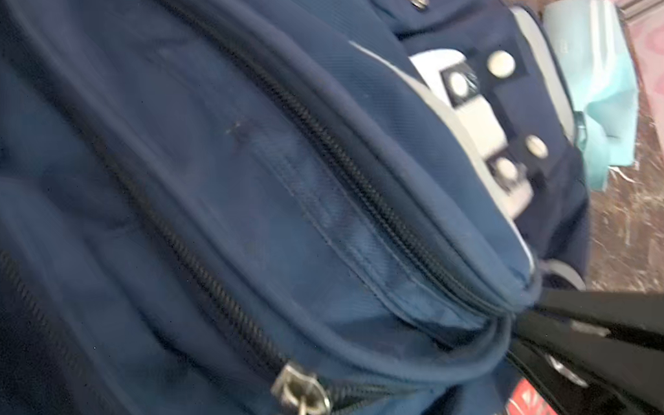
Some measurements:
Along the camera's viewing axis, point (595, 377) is 18 centimetres out.
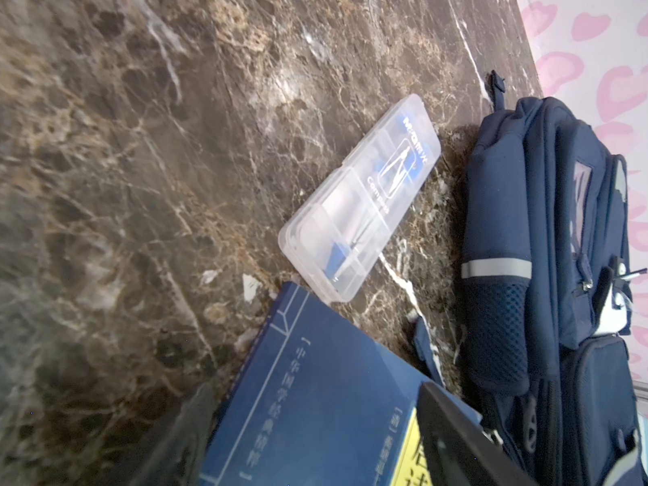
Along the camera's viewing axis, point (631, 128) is 42 centimetres out.
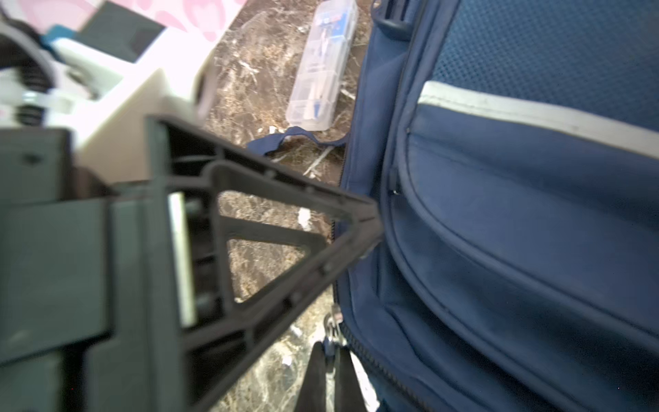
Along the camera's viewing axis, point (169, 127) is 6 centimetres out.
